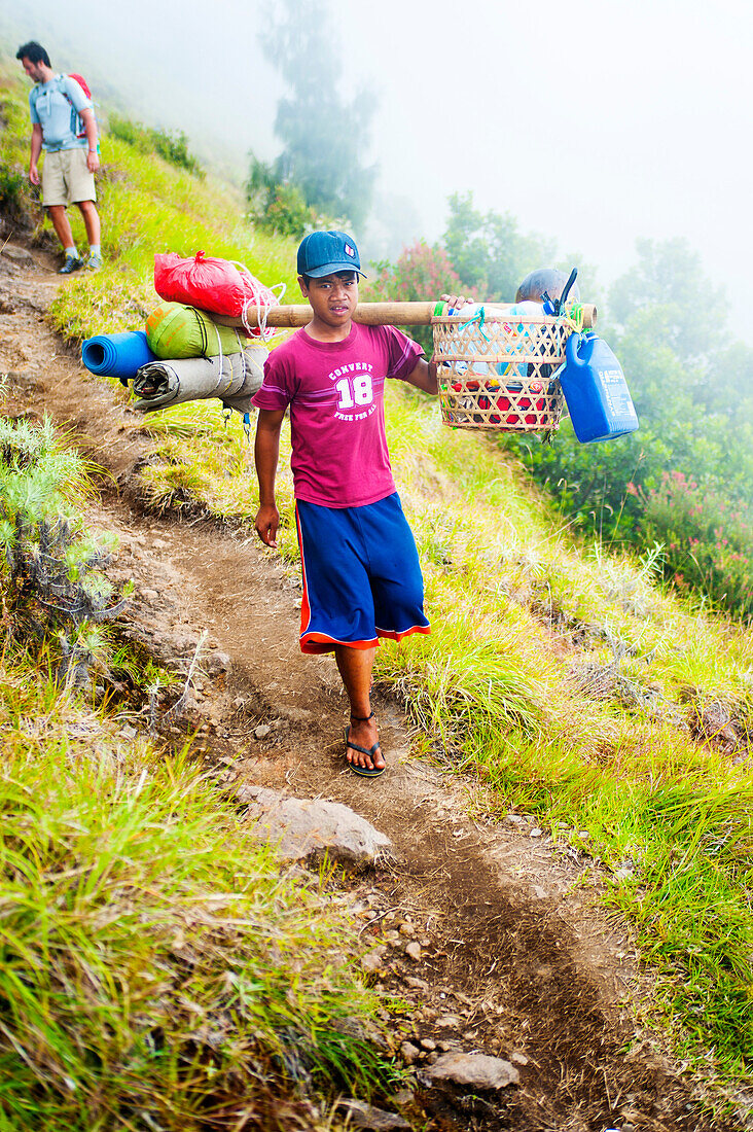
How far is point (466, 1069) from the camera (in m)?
1.69
